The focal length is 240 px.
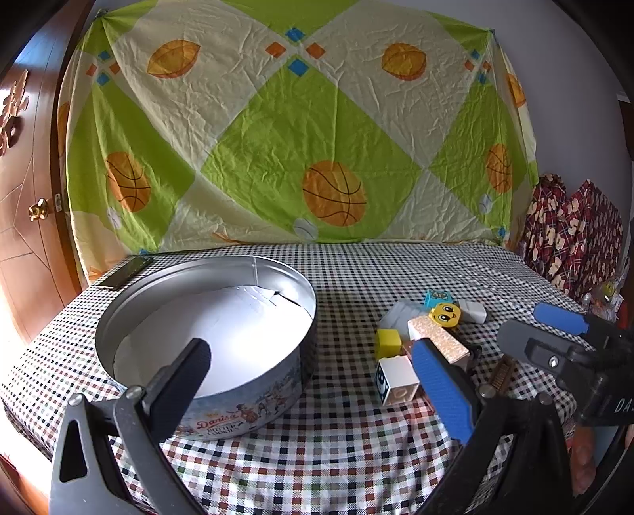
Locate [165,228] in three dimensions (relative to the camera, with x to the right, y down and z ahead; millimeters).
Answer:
(-356, -104, 516)

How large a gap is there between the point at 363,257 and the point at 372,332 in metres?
0.262

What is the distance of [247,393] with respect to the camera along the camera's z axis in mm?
153

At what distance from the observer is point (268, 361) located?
9.83 inches

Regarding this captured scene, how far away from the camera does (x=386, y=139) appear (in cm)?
49.1

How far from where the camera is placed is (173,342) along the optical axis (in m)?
0.262

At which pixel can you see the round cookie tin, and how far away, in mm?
(206,329), 293 mm

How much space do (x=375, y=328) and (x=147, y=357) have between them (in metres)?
0.296

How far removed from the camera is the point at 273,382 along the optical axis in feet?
0.551

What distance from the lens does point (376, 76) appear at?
1.374ft

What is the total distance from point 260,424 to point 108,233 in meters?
0.654

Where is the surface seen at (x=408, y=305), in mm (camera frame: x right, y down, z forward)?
(139, 49, 320)

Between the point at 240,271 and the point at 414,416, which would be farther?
the point at 240,271

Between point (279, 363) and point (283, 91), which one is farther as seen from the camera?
point (283, 91)

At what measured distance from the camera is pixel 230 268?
1.215 ft

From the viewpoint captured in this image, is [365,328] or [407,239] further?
[407,239]

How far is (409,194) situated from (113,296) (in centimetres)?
71.2

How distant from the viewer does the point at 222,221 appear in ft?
1.806
